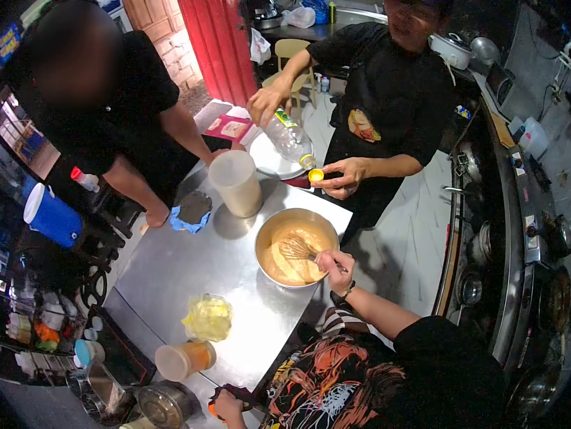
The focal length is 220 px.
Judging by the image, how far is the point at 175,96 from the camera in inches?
20.43

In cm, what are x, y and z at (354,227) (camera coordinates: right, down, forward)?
(40.7, 7.8, 125.4)

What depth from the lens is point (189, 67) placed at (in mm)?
2621

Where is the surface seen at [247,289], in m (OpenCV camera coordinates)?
(-0.110, 0.222, 0.613)

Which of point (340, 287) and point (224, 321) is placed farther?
point (224, 321)

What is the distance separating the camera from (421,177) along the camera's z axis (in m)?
1.58

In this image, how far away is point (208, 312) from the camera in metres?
0.55

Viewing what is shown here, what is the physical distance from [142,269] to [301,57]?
89.9 cm

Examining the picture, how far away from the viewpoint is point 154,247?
686 mm

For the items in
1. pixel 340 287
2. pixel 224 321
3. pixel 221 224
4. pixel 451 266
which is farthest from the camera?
pixel 451 266

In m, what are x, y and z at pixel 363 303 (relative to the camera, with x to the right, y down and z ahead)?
(0.163, 0.187, 0.409)

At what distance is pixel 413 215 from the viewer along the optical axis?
1450 millimetres

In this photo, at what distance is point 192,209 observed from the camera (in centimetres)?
73.1

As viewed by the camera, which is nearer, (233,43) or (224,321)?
(224,321)

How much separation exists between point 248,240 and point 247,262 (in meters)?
0.07

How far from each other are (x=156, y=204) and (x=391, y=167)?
0.76 meters

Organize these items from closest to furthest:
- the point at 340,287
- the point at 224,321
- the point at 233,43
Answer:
1. the point at 340,287
2. the point at 224,321
3. the point at 233,43

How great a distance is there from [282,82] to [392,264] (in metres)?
1.28

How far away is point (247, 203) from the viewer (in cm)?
65.6

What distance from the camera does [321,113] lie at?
6.829 ft

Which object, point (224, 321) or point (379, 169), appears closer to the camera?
point (379, 169)

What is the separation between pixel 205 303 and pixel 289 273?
0.862 feet

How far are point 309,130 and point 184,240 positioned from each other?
171.4 cm
